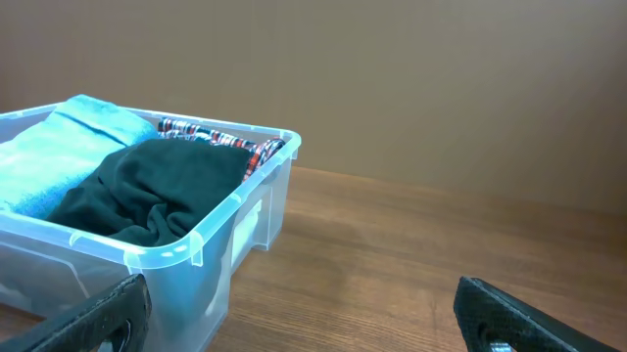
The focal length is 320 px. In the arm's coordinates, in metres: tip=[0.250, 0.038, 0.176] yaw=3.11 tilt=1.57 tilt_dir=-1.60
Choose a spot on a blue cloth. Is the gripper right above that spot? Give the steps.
Blue cloth: pixel (55, 153)
Spot straight below the gripper: below the image
Error right in the image: about -0.287 m
Error up in the image: about 0.264 m
Image right, in the arm's axes = (cos(yaw), sin(yaw)) = (cos(3.11), sin(3.11)) = (-1.000, 0.032)
Image up, in the arm's axes = (-sin(yaw), cos(yaw)) = (-0.032, -1.000)
Move = error right * image right + error up * image up = -0.287 * (-1.000, 0.032) + 0.264 * (-0.032, -1.000) = (0.279, -0.273) m
Goal = tip + move = (0.250, 0.038) + (0.279, -0.273) = (0.529, -0.235) m
Length of the move = sqrt(0.279^2 + (-0.273)^2) = 0.390 m
Lined up (within 0.02 m)? 0.390 >= 0.02, so no
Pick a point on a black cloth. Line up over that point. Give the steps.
Black cloth: pixel (158, 185)
Spot straight below the gripper: below the image
Error right in the image: about -0.125 m
Error up in the image: about 0.167 m
Image right, in the arm's axes = (cos(yaw), sin(yaw)) = (cos(3.11), sin(3.11)) = (-1.000, 0.032)
Image up, in the arm's axes = (-sin(yaw), cos(yaw)) = (-0.032, -1.000)
Move = error right * image right + error up * image up = -0.125 * (-1.000, 0.032) + 0.167 * (-0.032, -1.000) = (0.120, -0.171) m
Goal = tip + move = (0.250, 0.038) + (0.120, -0.171) = (0.370, -0.133) m
Length of the move = sqrt(0.120^2 + (-0.171)^2) = 0.209 m
Lined up already (within 0.02 m)? 0.209 >= 0.02, so no
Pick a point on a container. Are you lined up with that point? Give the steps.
Container: pixel (62, 262)
Spot straight below the gripper: below the image
Error right in the image: about -0.167 m
Error up in the image: about 0.102 m
Image right, in the arm's axes = (cos(yaw), sin(yaw)) = (cos(3.11), sin(3.11)) = (-1.000, 0.032)
Image up, in the arm's axes = (-sin(yaw), cos(yaw)) = (-0.032, -1.000)
Move = error right * image right + error up * image up = -0.167 * (-1.000, 0.032) + 0.102 * (-0.032, -1.000) = (0.164, -0.107) m
Goal = tip + move = (0.250, 0.038) + (0.164, -0.107) = (0.414, -0.069) m
Length of the move = sqrt(0.164^2 + (-0.107)^2) = 0.196 m
Lined up (within 0.02 m)? 0.196 >= 0.02, so no
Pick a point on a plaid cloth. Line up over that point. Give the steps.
Plaid cloth: pixel (172, 128)
Spot straight below the gripper: below the image
Error right in the image: about -0.186 m
Error up in the image: about 0.348 m
Image right, in the arm's axes = (cos(yaw), sin(yaw)) = (cos(3.11), sin(3.11)) = (-1.000, 0.032)
Image up, in the arm's axes = (-sin(yaw), cos(yaw)) = (-0.032, -1.000)
Move = error right * image right + error up * image up = -0.186 * (-1.000, 0.032) + 0.348 * (-0.032, -1.000) = (0.175, -0.354) m
Goal = tip + move = (0.250, 0.038) + (0.175, -0.354) = (0.425, -0.316) m
Length of the move = sqrt(0.175^2 + (-0.354)^2) = 0.395 m
Lined up already (within 0.02 m)? 0.395 >= 0.02, so no
